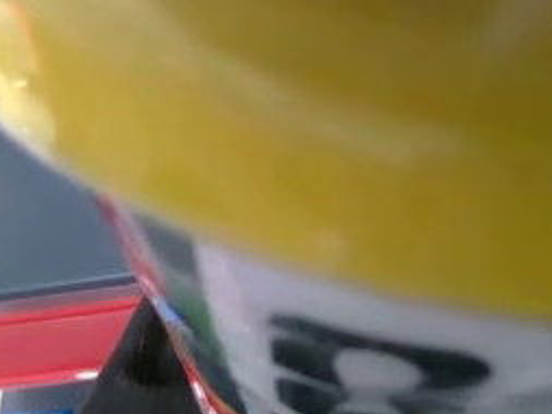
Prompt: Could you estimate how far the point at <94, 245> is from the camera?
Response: Looking through the camera, the point at <94, 245> is about 0.330 m away.

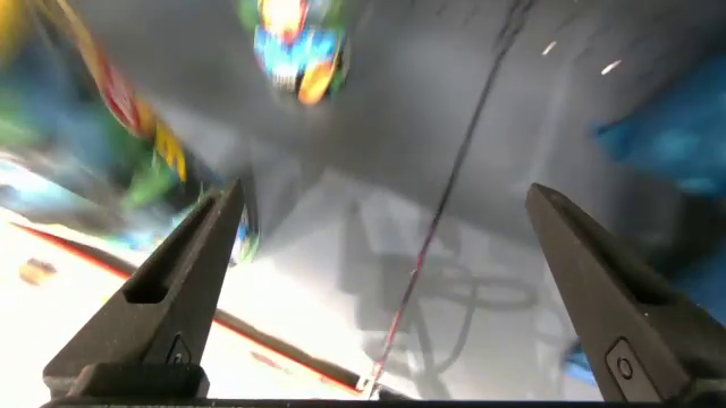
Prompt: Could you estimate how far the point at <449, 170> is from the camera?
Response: Looking through the camera, the point at <449, 170> is about 0.295 m away.

